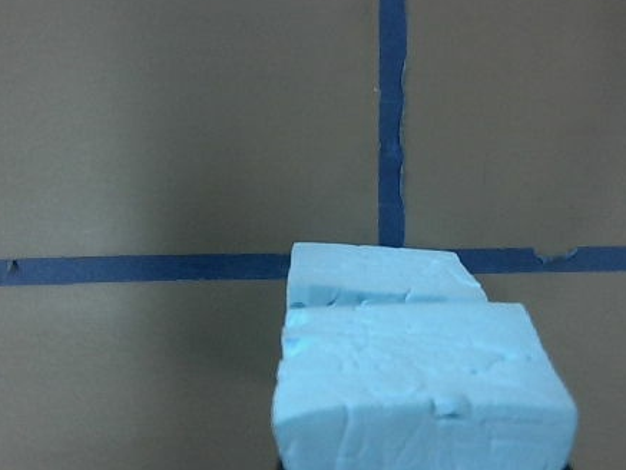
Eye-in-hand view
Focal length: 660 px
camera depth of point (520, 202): 24.1 cm
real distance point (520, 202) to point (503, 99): 3.9 cm
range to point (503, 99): 23.3 cm
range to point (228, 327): 25.4 cm
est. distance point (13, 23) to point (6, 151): 4.4 cm
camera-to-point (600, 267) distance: 24.5 cm
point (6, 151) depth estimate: 24.3 cm
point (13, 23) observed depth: 23.4 cm
